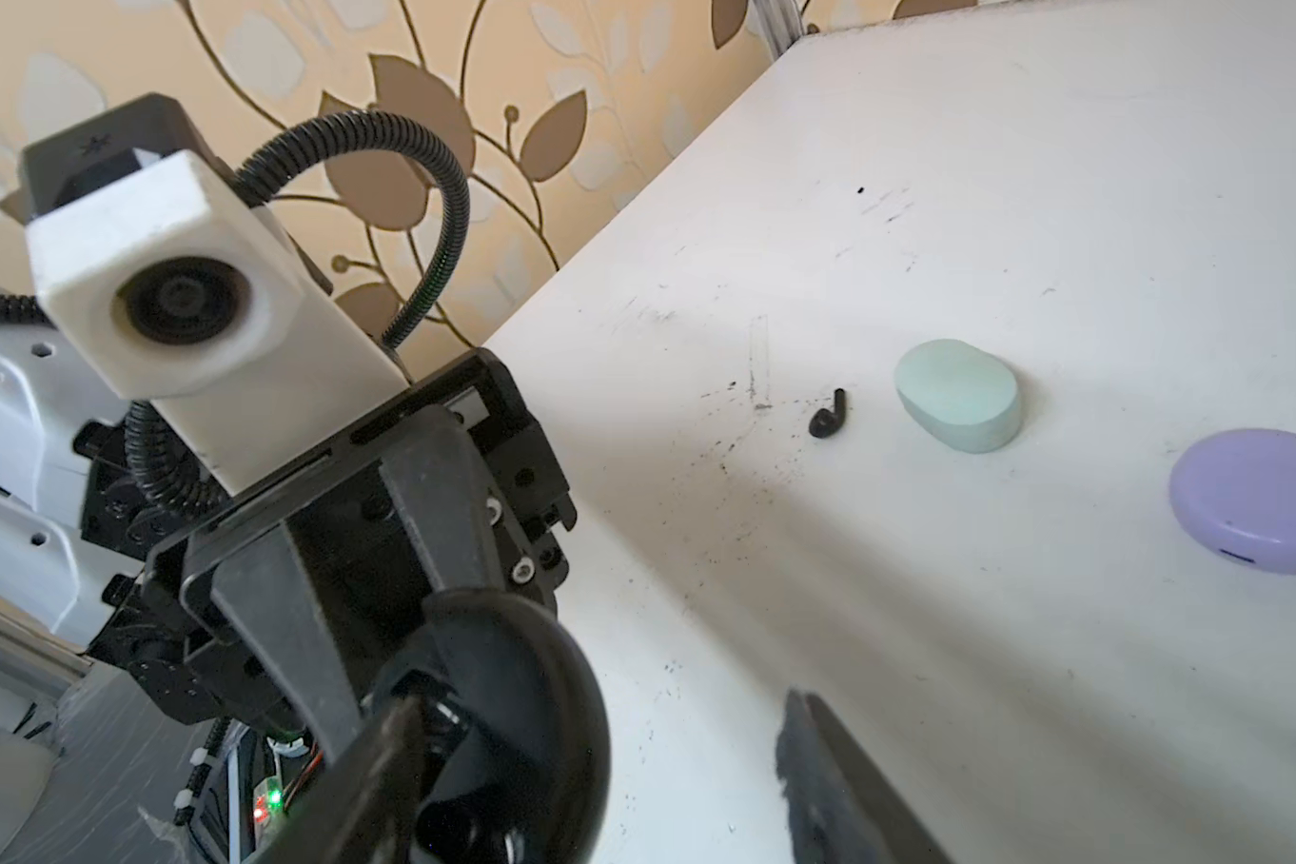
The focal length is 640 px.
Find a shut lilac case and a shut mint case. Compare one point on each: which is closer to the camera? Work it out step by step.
Shut lilac case: at (1269, 500), depth: about 21.6 cm
Shut mint case: at (955, 395), depth: about 30.0 cm
Comparison: 21.6 < 30.0
Closer: shut lilac case
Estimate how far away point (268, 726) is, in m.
0.18
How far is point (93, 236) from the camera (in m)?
0.11
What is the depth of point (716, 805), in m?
0.26
